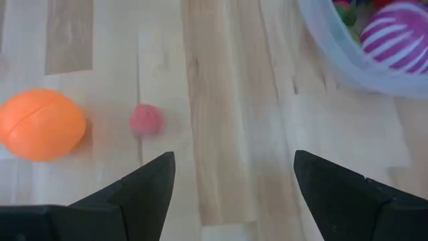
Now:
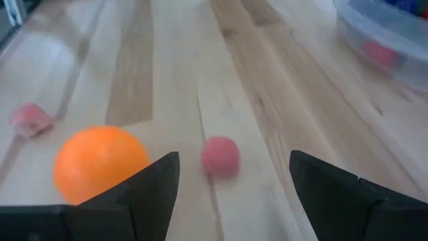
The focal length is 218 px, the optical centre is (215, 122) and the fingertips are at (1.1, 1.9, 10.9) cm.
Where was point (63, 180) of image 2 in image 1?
[6, 141]
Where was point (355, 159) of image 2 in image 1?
[256, 132]
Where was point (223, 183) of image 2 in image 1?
[149, 140]
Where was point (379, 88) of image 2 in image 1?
[307, 64]
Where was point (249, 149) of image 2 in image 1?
[175, 111]
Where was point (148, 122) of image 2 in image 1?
[86, 72]
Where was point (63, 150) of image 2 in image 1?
[5, 111]
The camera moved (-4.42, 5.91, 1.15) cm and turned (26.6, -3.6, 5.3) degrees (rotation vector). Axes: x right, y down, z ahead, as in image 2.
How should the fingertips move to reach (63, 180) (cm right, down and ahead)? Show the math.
Same point in image 1: (6, 141)
Lens distortion: small
Corrected for the turn = (6, 141) rotated by (-26.6, 3.6, -5.3) degrees = (3, 274)
Disparity in y = 274 - 180 = 94 px
Pixels from centre = 274 - 122 = 152 px
Depth = (focal length × move down - pixels from centre × move ahead) / disparity = (218 × 5.91 - 152 × 1.15) / 94 = (1288.38 - 174.8) / 94 = 1113.58 / 94 = 11.8 cm
Right of the camera = (x - centre x) × depth / focal length = (63 - 215) × 11.8 / 218 = -8.2 cm
Down from the camera = (y - centre y) × depth / focal length = (180 - 122) × 11.8 / 218 = 3.1 cm
Offset = (right, down, depth) - fingertips = (-8.2, 3.1, 11.8) - (1.1, 1.9, 10.9) = (-9.3, 1.2, 0.9) cm
If I closed now, would that point be between the fingertips? no
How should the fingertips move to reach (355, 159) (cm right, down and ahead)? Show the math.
Same point in image 1: (256, 132)
Lens distortion: small
Corrected for the turn = (256, 132) rotated by (-26.6, 3.6, -5.3) degrees = (284, 239)
Disparity in y = 239 - 159 = 80 px
Pixels from centre = 239 - 122 = 117 px
Depth = (focal length × move down - pixels from centre × move ahead) / disparity = (218 × 5.91 - 117 × 1.15) / 80 = (1288.38 - 134.55) / 80 = 1153.83 / 80 = 14.4 cm
Right of the camera = (x - centre x) × depth / focal length = (355 - 215) × 14.4 / 218 = 9.2 cm
Down from the camera = (y - centre y) × depth / focal length = (159 - 122) × 14.4 / 218 = 2.4 cm
Offset = (right, down, depth) - fingertips = (9.2, 2.4, 14.4) - (1.1, 1.9, 10.9) = (8.1, 0.5, 3.5) cm
If I closed now, would that point be between the fingertips? no
